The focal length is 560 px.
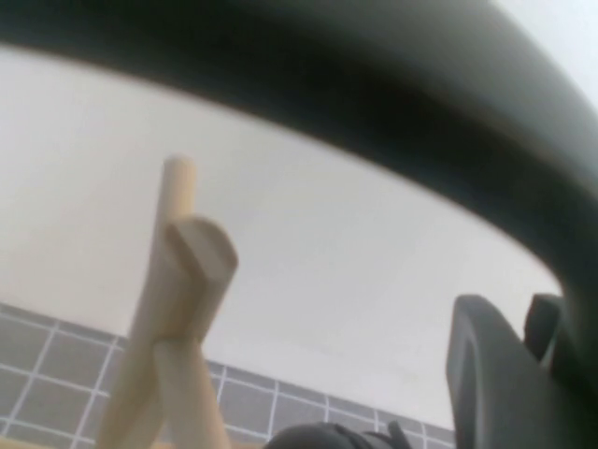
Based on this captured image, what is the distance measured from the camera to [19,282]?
1.567 ft

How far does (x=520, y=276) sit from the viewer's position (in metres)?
0.435

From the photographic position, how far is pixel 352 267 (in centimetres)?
44.2

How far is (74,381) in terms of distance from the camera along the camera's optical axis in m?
0.458

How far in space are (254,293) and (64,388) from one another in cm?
16.6

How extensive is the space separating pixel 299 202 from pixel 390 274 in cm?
9.6

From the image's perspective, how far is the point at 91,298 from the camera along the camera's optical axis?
481 mm

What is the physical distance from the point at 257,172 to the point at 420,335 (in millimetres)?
203

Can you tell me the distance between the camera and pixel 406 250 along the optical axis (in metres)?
0.428

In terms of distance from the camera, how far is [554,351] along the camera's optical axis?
0.084 meters

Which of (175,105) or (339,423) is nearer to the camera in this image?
(175,105)

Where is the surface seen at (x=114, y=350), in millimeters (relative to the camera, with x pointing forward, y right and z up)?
(490, -153, -103)

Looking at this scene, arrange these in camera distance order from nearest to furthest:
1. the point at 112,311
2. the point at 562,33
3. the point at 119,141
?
the point at 562,33
the point at 119,141
the point at 112,311

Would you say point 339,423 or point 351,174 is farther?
point 339,423

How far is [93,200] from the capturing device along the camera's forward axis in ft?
1.386

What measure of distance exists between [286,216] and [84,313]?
0.208 meters

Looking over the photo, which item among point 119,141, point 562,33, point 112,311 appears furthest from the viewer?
point 112,311

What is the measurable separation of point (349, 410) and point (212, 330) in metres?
0.148

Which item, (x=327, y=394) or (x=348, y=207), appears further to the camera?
(x=327, y=394)

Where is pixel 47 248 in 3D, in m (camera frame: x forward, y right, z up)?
(0.454, -0.195, -0.014)

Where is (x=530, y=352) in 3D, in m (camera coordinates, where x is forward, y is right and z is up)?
(0.083, 0.035, -0.018)

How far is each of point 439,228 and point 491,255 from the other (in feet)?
0.152

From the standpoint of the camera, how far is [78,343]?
0.483 m
